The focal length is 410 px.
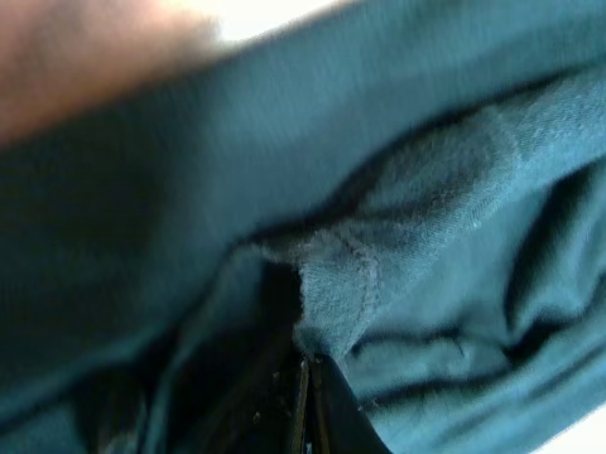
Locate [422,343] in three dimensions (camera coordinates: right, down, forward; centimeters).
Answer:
(4.2, 4.1, 14.4)

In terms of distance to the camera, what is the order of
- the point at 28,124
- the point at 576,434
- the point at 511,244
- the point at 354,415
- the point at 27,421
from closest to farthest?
the point at 354,415 < the point at 28,124 < the point at 27,421 < the point at 511,244 < the point at 576,434

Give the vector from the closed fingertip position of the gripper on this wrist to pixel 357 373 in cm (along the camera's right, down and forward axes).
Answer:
(1.7, 1.5, 4.2)

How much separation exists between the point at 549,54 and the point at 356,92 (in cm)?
6.6

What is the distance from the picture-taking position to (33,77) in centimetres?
8.2

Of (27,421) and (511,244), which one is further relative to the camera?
(511,244)

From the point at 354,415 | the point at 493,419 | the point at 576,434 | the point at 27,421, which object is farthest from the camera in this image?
the point at 576,434

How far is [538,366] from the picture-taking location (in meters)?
0.157

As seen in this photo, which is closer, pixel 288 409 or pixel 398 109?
pixel 288 409

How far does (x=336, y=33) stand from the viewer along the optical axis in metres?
0.098

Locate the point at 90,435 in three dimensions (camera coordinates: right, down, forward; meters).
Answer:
(-0.060, 0.059, 0.116)

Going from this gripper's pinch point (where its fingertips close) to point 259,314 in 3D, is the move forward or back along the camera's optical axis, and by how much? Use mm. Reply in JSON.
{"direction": "forward", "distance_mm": 20}

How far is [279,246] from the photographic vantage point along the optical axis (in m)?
0.112

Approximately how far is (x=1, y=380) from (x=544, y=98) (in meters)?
0.167

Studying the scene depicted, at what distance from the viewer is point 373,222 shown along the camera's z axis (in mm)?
116

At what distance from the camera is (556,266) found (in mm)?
145

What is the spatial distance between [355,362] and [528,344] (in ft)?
0.245

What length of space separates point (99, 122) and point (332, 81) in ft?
0.181

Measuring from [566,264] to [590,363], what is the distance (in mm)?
61

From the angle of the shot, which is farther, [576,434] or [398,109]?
[576,434]

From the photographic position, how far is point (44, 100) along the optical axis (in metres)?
0.084

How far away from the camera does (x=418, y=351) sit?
0.142 m

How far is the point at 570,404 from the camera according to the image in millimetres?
185

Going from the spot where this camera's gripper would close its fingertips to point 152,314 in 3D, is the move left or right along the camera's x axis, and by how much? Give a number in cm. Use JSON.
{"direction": "left", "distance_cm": 4.1}

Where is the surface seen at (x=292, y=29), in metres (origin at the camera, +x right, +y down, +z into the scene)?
(-0.002, -0.045, 0.094)

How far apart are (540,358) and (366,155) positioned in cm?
11.1

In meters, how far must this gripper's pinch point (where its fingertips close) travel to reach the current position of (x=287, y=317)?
0.022
